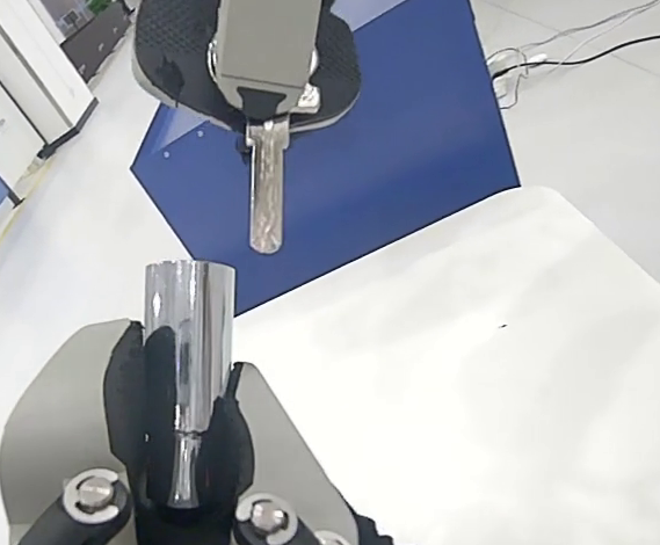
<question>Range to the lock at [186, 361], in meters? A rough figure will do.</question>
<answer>about 0.11 m</answer>
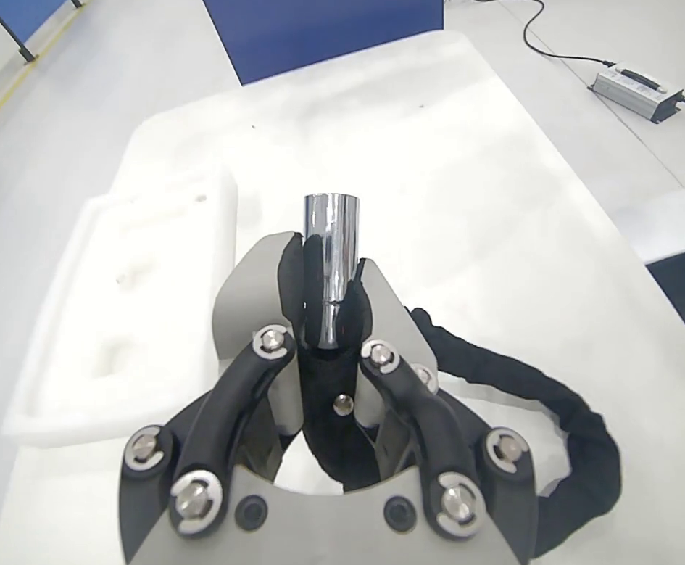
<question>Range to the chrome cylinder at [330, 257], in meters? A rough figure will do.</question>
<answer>about 0.11 m</answer>
